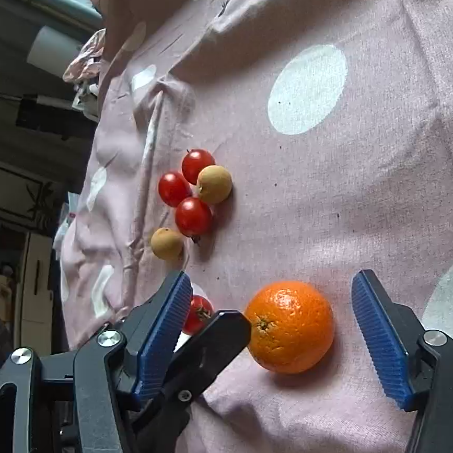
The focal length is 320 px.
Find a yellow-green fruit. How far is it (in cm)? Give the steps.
Location: (214, 186)
Edges: (214, 164), (214, 204)
Size in pixels = 204 - 164 = 40 px
True size ≈ 2.7 cm
Depth = focal length * true size / size in pixels = 320 * 2.7 / 40 = 21.6 cm
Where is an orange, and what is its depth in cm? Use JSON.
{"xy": [289, 316], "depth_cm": 12.4}
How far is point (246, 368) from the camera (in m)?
0.16
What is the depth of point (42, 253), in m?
1.66
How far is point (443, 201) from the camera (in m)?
0.11
